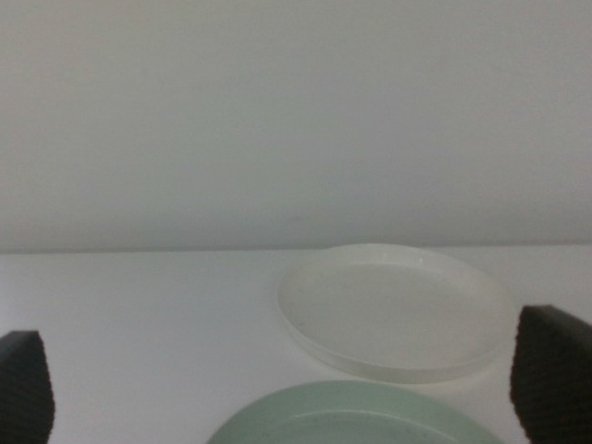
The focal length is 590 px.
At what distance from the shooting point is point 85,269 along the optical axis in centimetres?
54.6

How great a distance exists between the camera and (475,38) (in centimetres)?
57.5

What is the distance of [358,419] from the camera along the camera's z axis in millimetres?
373

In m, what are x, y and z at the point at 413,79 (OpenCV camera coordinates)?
(0.115, -0.140, 0.587)

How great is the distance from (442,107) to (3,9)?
1.382 ft

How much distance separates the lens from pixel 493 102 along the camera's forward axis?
602mm

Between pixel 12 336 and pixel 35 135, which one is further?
pixel 35 135

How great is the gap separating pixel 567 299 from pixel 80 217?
1.556ft

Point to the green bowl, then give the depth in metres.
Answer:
(362, 422), 0.371 metres

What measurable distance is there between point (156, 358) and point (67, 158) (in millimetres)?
256

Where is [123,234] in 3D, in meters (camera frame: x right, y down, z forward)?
(-0.185, 0.013, 0.624)

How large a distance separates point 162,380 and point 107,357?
0.053m

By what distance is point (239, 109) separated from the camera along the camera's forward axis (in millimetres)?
578

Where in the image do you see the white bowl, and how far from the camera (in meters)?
(397,308), 0.500 meters

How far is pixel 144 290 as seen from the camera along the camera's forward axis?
513 millimetres

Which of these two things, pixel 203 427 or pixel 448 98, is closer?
pixel 203 427

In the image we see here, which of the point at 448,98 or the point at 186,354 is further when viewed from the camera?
the point at 448,98

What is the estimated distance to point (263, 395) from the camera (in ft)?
1.290

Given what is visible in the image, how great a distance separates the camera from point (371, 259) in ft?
1.870
